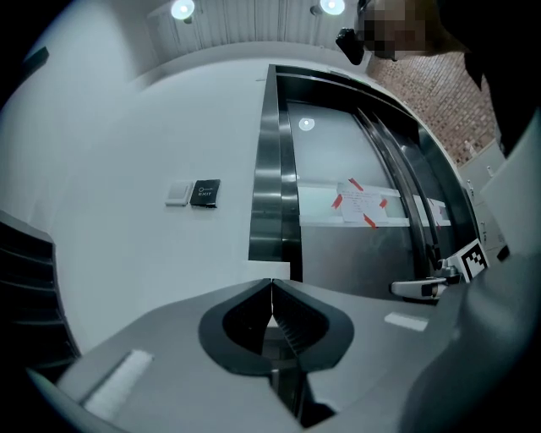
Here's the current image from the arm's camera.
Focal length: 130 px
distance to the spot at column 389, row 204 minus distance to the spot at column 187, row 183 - 20.8 cm
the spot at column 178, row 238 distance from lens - 32.3 cm
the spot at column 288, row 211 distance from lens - 54.6 cm
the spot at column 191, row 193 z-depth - 36.7 cm
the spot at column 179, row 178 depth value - 39.1 cm
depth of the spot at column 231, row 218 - 34.9 cm
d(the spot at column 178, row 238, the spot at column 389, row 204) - 100.6 cm
